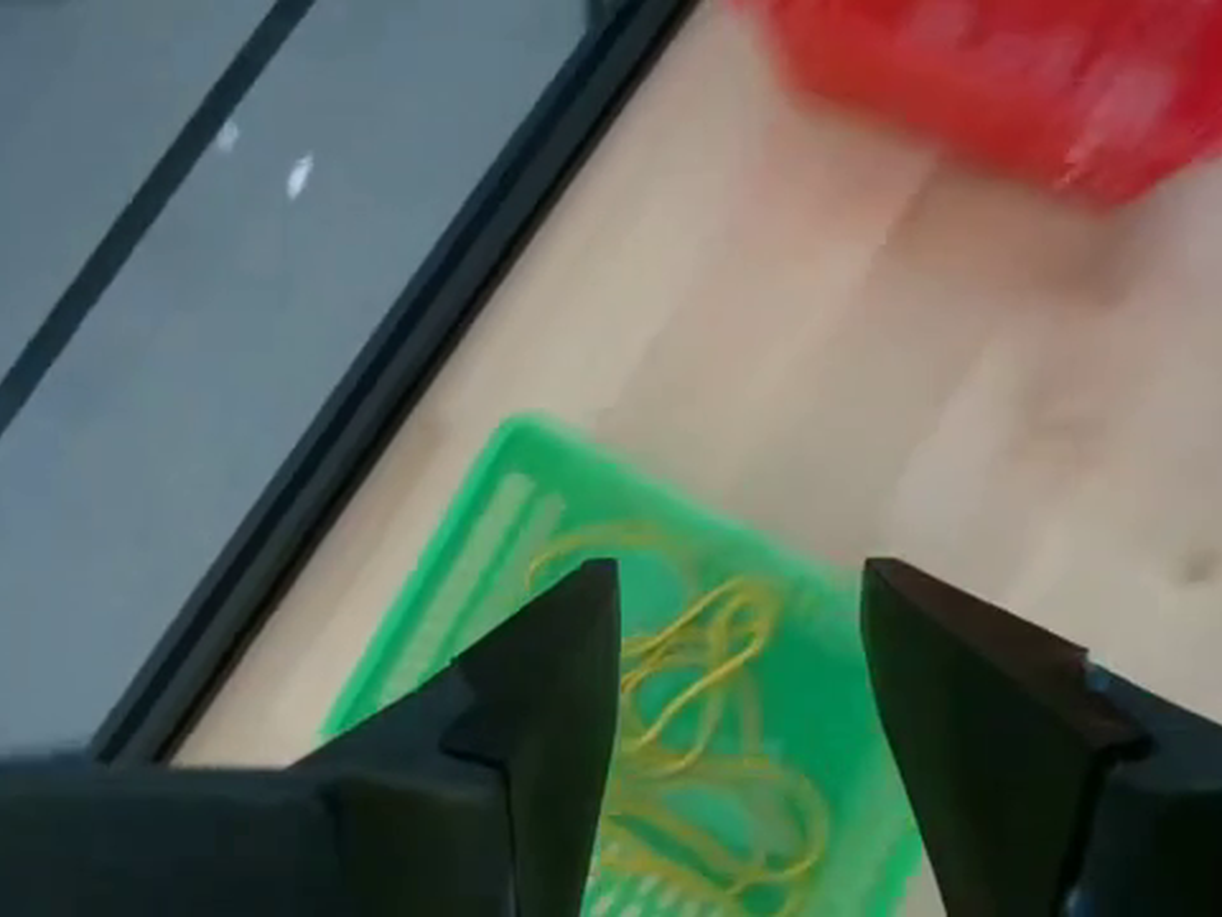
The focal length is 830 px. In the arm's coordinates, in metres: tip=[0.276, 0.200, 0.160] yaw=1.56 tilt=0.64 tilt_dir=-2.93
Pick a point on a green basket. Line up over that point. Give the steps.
Green basket: at (546, 487)
Going straight down, the gripper lands at: (784, 661)
Offset right in the image ~ -0.072 m
Offset up in the image ~ 0.052 m
Image right, in the arm's axes = (cos(yaw), sin(yaw)) = (cos(1.56), sin(1.56)) = (0.011, 1.000)
Image up, in the arm's axes = (-sin(yaw), cos(yaw)) = (-1.000, 0.011)
Move = offset right * image right + offset up * image up = -0.072 * (0.011, 1.000) + 0.052 * (-1.000, 0.011) = (-0.053, -0.071) m
Target = tip + move = (0.276, 0.200) + (-0.053, -0.071) = (0.223, 0.129) m
Distance to move = sqrt((-0.053)**2 + (-0.071)**2) = 0.089 m
Lined up to begin with (within 0.02 m)? 0.089 >= 0.02, so no
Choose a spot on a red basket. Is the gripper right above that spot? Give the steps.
Red basket: at (943, 72)
Going straight down, the gripper lands at: (784, 661)
Offset right in the image ~ 0.055 m
Offset up in the image ~ 0.166 m
Image right, in the arm's axes = (cos(yaw), sin(yaw)) = (cos(1.56), sin(1.56)) = (0.011, 1.000)
Image up, in the arm's axes = (-sin(yaw), cos(yaw)) = (-1.000, 0.011)
Move = offset right * image right + offset up * image up = 0.055 * (0.011, 1.000) + 0.166 * (-1.000, 0.011) = (-0.165, 0.057) m
Target = tip + move = (0.276, 0.200) + (-0.165, 0.057) = (0.111, 0.257) m
Distance to move = sqrt((-0.165)**2 + 0.057**2) = 0.175 m
Lined up (within 0.02 m)? 0.175 >= 0.02, so no
